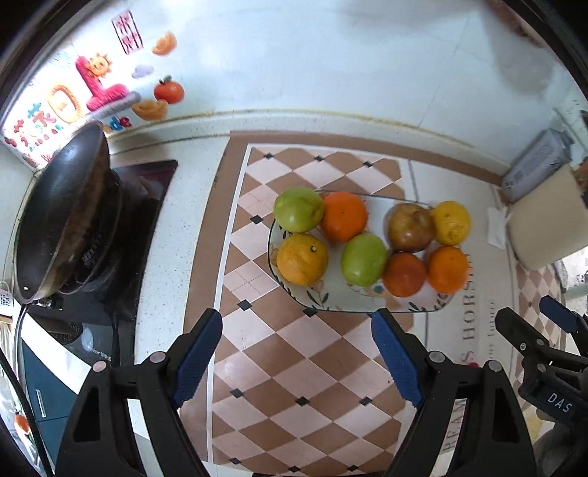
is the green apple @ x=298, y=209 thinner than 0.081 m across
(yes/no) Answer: yes
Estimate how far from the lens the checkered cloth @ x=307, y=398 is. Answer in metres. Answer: about 0.24 m
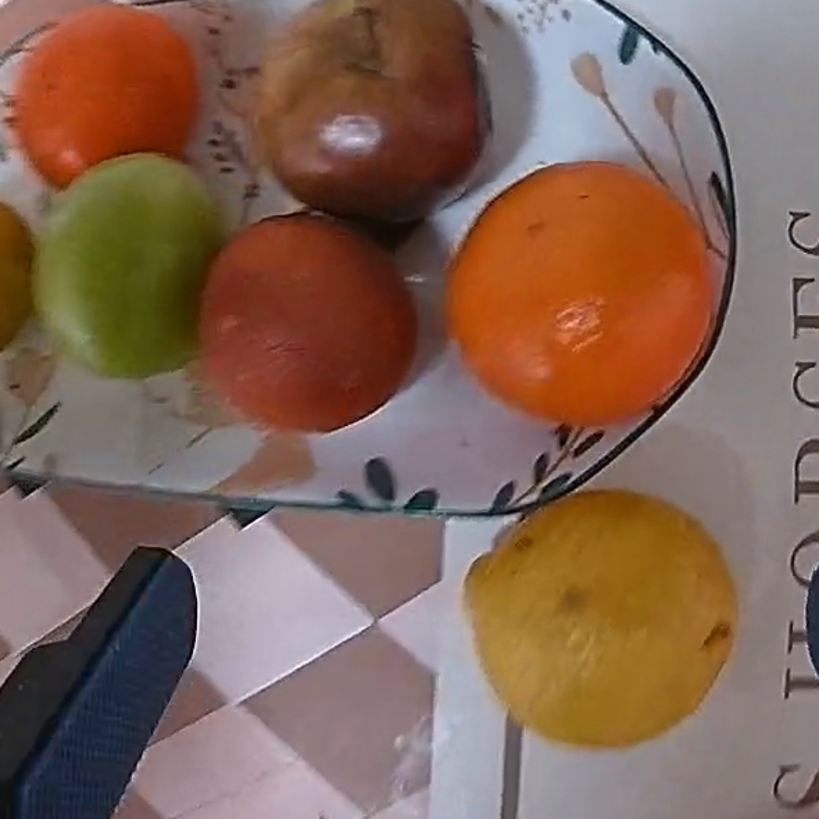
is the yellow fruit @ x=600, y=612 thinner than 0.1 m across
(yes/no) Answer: yes
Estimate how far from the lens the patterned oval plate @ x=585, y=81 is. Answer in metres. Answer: about 0.25 m
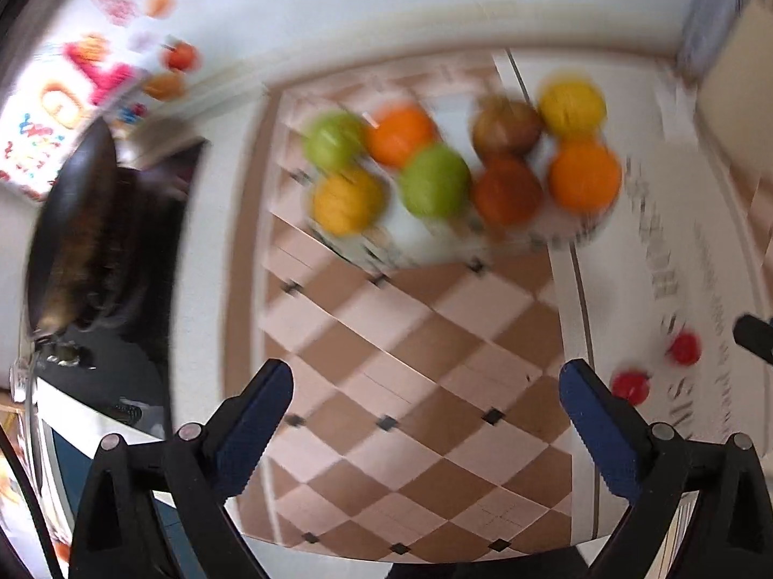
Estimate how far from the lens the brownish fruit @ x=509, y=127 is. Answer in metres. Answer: about 0.24 m
